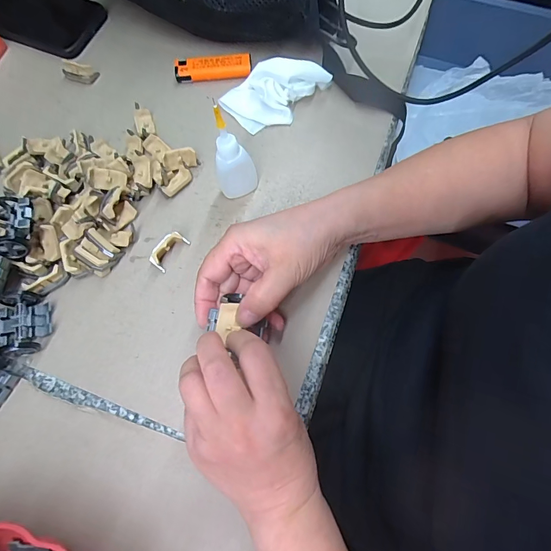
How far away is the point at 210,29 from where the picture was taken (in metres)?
0.375

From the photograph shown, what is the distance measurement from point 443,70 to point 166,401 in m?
0.780

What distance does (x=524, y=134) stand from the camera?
11.33 inches

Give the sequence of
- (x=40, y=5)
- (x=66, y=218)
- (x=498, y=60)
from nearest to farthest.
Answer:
(x=66, y=218), (x=40, y=5), (x=498, y=60)

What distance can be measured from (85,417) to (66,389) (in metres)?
0.029

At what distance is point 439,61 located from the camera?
0.706 m

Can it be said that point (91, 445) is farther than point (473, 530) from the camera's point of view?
Yes

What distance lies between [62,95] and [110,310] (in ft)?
0.834

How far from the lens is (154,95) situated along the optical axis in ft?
1.261

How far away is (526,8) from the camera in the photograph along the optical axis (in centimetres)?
59.6

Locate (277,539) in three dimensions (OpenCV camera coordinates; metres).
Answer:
(0.001, 0.156, 0.211)

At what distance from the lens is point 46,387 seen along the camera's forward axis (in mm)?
288

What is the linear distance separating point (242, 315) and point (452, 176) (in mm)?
200

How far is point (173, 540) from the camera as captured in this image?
9.79 inches

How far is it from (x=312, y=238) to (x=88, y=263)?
0.637 feet

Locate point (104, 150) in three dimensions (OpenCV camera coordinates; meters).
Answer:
(-0.168, -0.123, 0.353)

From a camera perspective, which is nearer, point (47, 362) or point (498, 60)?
point (47, 362)

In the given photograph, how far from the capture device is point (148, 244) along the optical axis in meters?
0.324

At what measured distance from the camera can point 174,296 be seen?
12.14 inches

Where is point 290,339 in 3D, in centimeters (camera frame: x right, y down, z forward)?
(1.3, 5.2, 29.0)

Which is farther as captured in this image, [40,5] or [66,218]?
[40,5]

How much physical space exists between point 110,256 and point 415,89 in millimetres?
652

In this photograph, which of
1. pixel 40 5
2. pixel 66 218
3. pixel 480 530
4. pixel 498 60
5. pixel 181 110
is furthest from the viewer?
pixel 498 60
